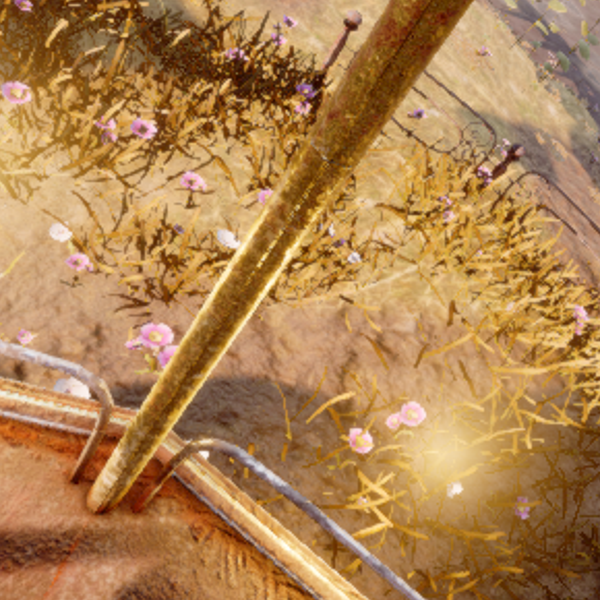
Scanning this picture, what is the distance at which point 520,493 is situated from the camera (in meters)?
4.09

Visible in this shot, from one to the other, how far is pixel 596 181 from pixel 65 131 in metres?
8.03

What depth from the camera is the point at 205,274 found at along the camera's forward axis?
4.55m

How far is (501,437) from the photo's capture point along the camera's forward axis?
14.7 feet

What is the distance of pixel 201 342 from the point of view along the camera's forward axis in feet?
5.09

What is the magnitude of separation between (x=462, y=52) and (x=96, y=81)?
18.4ft

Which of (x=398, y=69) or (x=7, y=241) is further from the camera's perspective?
(x=7, y=241)

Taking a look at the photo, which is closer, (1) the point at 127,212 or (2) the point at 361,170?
(1) the point at 127,212

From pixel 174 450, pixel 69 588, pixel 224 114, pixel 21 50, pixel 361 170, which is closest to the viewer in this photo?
pixel 69 588

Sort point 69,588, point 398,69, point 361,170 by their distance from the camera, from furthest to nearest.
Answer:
point 361,170, point 69,588, point 398,69

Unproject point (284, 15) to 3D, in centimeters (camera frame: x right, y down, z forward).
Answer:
(-11, -288, 671)

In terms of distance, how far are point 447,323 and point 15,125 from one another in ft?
10.9

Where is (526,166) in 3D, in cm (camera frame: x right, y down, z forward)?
(305, -179, 839)

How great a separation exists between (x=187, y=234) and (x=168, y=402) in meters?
2.92

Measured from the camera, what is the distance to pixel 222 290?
1429 millimetres

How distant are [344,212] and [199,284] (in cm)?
122

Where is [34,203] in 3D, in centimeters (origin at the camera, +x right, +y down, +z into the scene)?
(-173, -66, 481)

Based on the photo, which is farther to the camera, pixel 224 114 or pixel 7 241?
pixel 224 114

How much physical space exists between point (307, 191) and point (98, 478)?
1.44m

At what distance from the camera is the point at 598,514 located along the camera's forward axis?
14.9 feet

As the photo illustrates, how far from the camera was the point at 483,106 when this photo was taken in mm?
8455

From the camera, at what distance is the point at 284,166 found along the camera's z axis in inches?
220

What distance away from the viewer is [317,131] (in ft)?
3.63
